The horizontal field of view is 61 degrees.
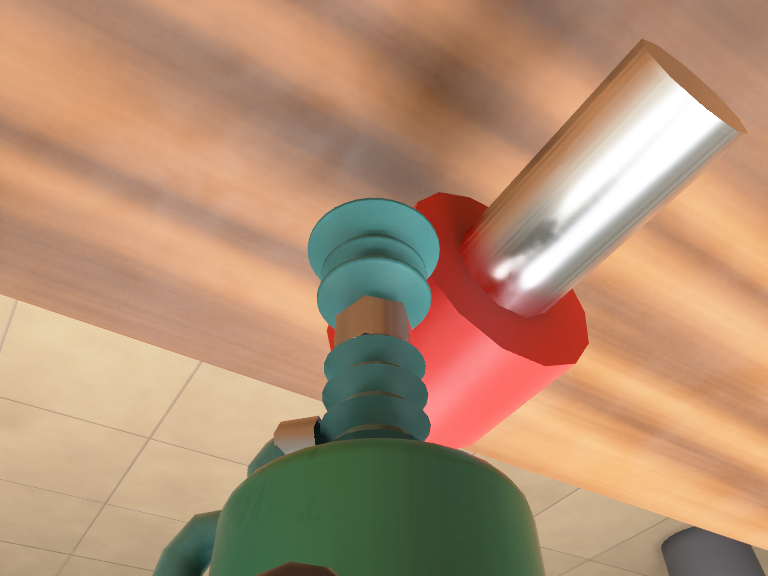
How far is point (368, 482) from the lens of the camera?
0.067 metres

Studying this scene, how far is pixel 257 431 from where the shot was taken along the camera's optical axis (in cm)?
172.1

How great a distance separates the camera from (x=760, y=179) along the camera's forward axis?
0.724ft

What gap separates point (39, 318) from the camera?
1.398 metres

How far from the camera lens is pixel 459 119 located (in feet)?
0.659

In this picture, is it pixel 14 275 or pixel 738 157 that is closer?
pixel 738 157

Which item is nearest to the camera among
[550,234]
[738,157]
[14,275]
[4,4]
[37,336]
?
[550,234]

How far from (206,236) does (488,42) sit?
0.374 feet

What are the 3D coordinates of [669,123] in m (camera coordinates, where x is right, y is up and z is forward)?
(0.050, 0.029, 0.114)

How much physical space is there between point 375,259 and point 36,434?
1864mm

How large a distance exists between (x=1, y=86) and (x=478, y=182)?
0.478 feet

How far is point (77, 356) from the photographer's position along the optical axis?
4.882 feet

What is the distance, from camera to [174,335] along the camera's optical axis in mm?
265

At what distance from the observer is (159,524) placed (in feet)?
6.761

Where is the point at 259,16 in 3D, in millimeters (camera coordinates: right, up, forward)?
(-34, 73, 177)

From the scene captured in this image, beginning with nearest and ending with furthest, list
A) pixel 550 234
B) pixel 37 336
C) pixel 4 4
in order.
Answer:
pixel 550 234 → pixel 4 4 → pixel 37 336

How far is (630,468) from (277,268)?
0.746 feet

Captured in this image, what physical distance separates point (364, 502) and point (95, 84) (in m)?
0.168

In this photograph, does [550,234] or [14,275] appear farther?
[14,275]

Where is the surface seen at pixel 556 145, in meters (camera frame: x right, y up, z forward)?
(0.034, 0.028, 0.130)

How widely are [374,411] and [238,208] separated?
14.7 cm

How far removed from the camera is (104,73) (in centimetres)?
18.7
